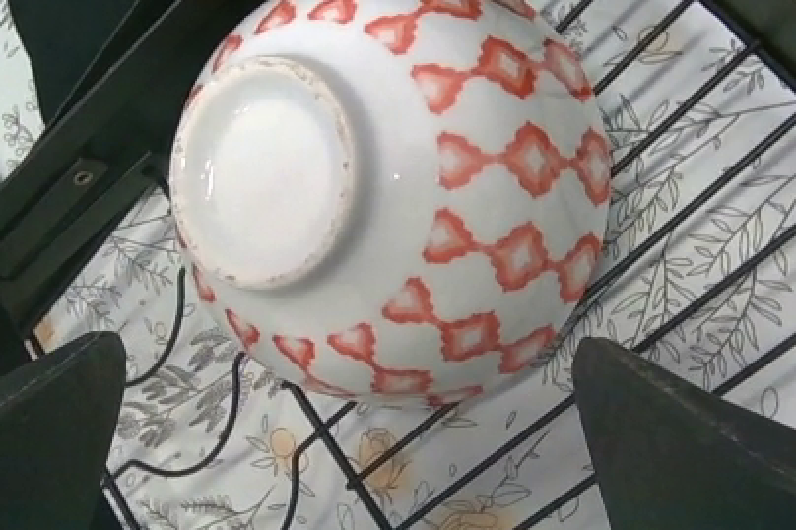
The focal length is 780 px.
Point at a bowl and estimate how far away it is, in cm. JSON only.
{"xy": [391, 172], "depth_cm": 15.1}
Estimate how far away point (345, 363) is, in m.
0.170
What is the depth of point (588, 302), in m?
0.208
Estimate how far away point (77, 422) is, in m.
0.127
